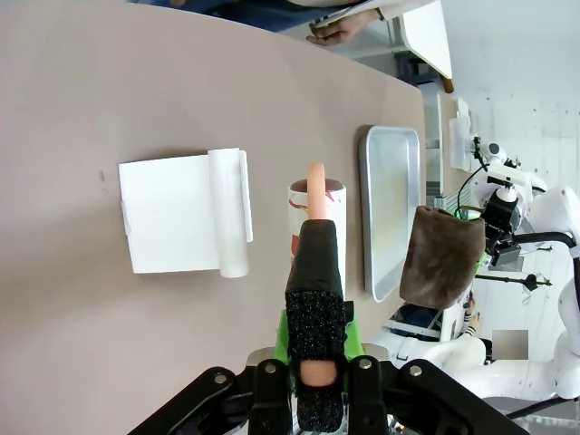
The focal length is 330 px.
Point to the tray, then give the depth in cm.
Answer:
[391,209], 73.0 cm

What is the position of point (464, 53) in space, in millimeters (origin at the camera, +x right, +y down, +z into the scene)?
(1895, -1841, 2898)

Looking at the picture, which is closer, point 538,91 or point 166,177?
point 166,177

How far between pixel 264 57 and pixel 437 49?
97.7 centimetres

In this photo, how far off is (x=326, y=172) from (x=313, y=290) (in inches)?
16.94

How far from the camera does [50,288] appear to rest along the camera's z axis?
0.223 meters

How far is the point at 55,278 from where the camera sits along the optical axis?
227 mm

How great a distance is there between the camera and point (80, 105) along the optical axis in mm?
230

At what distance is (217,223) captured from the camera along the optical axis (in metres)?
0.267

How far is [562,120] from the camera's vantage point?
2.384m

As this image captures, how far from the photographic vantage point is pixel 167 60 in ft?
0.948

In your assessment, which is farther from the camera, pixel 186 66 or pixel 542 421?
pixel 542 421

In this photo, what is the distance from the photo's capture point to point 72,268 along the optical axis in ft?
0.785

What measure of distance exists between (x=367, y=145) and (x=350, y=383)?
52.0 cm

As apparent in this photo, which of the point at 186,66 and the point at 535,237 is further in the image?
the point at 535,237

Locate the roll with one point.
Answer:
(335, 207)

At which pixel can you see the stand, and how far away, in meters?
[181, 213], 0.275 meters

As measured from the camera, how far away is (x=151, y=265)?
0.929ft

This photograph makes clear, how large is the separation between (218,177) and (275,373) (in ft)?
0.618

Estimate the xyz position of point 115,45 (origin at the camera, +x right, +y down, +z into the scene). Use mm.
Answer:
(-161, -163, 244)
